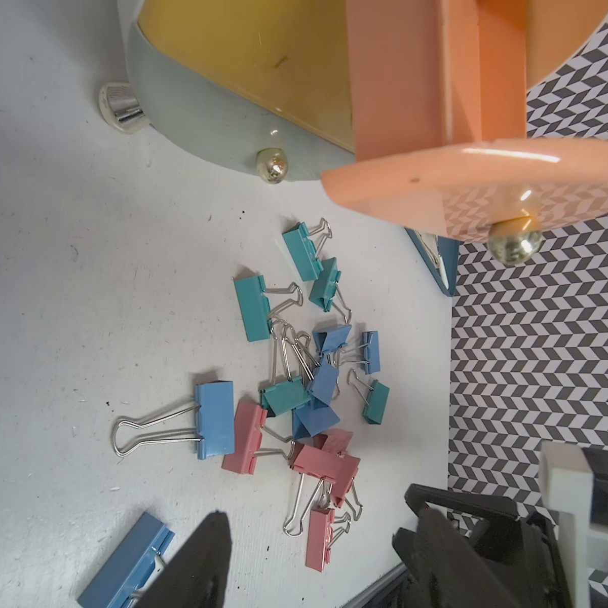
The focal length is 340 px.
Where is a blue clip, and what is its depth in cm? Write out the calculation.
Pixel: (216, 393)
Opposite edges: (195, 421), (233, 420)
Apparent span = √((233 − 195)² + (421 − 420)²) = 38 px
Actual span ≈ 2.8 cm
Distance = focal length × actual span ÷ apparent span = 340 × 2.8 ÷ 38 = 25.1 cm
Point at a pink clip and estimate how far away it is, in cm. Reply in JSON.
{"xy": [250, 416], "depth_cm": 28.0}
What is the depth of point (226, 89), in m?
0.168
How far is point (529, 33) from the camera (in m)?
0.222
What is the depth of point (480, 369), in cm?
79.8
